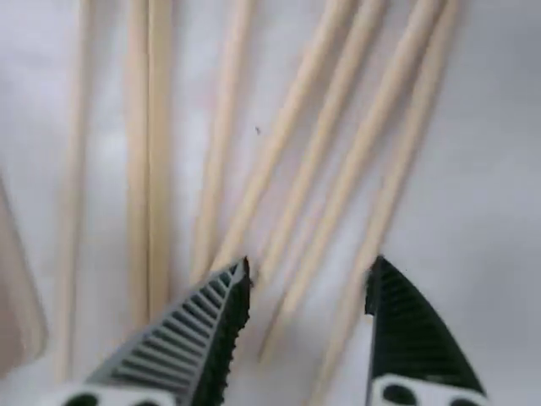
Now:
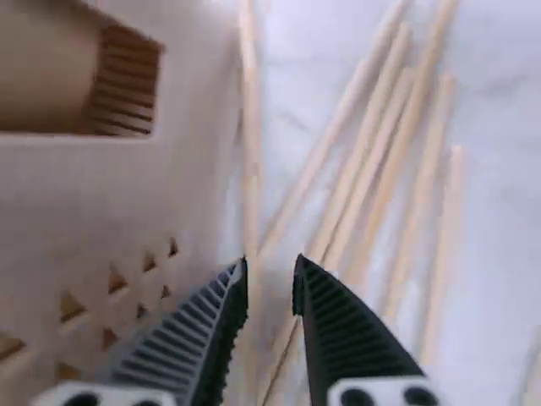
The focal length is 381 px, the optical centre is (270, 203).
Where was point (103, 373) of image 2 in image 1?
on the gripper
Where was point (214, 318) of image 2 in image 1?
on the gripper
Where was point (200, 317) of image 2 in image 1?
on the gripper
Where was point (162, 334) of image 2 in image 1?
on the gripper
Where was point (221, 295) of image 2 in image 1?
on the gripper
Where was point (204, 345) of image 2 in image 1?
on the gripper
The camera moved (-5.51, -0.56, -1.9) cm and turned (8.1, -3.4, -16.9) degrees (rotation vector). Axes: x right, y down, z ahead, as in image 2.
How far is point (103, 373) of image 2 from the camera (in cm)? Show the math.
Match in image 1: it moves with the camera, so can't triangulate
Estimated depth ≈ 8.3 cm
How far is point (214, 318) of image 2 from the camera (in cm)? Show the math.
Match in image 1: it moves with the camera, so can't triangulate
Estimated depth ≈ 10.1 cm
